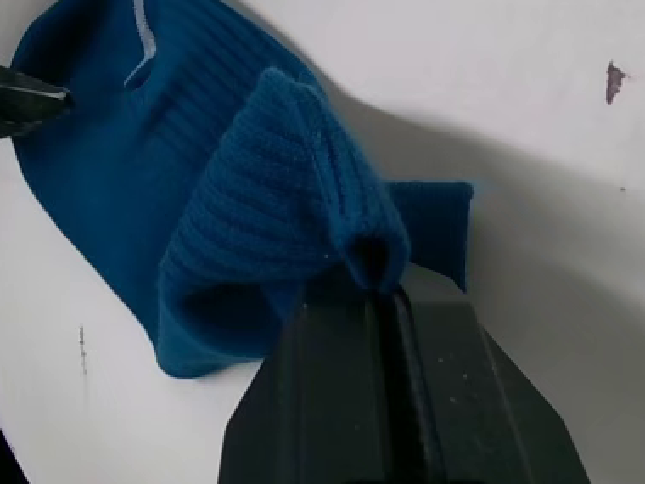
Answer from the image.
Am I right that point [404, 342] is closer to the camera than point [530, 133], or not? (yes/no)
Answer:
yes
Point [567, 291] vs point [454, 382]: is the first one nearer the camera? (yes/no)
Answer:
no
As seen in the photo, which lies farther from the camera: point [521, 450] or point [487, 84]?
Answer:
point [487, 84]
